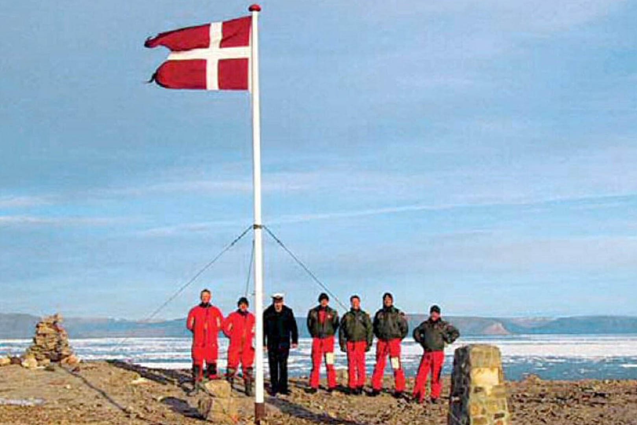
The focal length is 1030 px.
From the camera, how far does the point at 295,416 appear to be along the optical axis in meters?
17.9

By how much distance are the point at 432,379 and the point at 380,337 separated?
4.36 feet

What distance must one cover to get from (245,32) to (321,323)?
22.1ft

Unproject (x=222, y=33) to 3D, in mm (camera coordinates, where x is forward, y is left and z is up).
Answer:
(16828, 1564, 2923)

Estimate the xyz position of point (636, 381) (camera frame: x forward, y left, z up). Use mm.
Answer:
(24188, -7456, -3961)

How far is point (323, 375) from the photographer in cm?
3078

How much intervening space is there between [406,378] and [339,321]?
6.59 metres

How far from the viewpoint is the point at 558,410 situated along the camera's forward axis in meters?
18.7

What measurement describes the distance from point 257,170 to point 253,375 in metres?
6.06

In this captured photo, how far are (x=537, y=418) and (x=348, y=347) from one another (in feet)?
14.6

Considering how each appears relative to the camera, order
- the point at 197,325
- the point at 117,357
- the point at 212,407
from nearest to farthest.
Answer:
the point at 212,407 → the point at 197,325 → the point at 117,357

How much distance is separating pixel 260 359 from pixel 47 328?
36.8 ft

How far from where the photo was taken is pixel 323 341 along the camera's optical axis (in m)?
21.0

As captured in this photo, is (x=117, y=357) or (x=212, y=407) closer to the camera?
(x=212, y=407)

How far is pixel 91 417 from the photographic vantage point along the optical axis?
55.5 feet

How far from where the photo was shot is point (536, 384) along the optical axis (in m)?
23.9

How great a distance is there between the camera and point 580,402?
19.8m

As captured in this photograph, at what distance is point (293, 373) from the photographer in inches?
1395

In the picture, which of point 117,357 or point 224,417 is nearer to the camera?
point 224,417

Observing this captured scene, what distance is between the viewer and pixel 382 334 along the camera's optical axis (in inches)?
810

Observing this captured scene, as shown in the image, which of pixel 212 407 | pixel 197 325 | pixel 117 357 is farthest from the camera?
pixel 117 357

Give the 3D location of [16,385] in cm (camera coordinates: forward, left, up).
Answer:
(2119, 620, -355)

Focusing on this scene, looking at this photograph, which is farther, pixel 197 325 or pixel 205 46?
pixel 197 325
